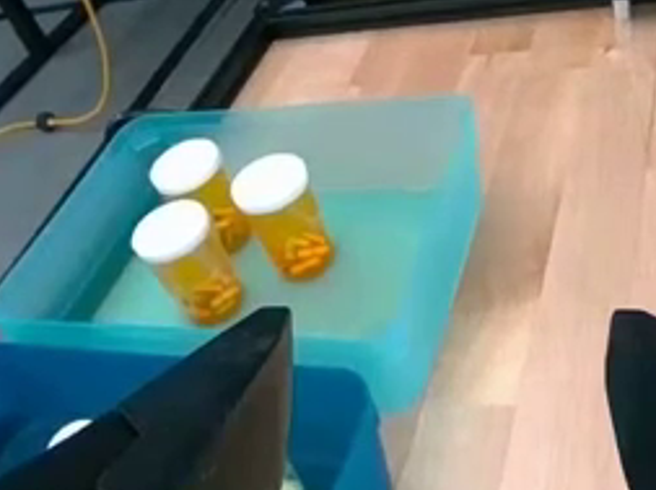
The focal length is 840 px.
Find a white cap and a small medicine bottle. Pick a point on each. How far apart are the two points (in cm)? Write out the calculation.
White cap: pixel (270, 182), depth ≈ 48.6 cm
Small medicine bottle: pixel (172, 242), depth ≈ 47.1 cm
Offset across the image ≈ 6.3 cm
Depth offset = 48.6 - 47.1 = 1.5 cm
Distance = √(offset across the image² + depth offset²) = √(6.3² + 1.5²) = 6.5 cm
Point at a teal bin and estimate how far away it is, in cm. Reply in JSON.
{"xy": [392, 154], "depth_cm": 53.3}
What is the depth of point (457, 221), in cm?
46.8
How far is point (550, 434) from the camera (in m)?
0.390
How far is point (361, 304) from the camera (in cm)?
48.7
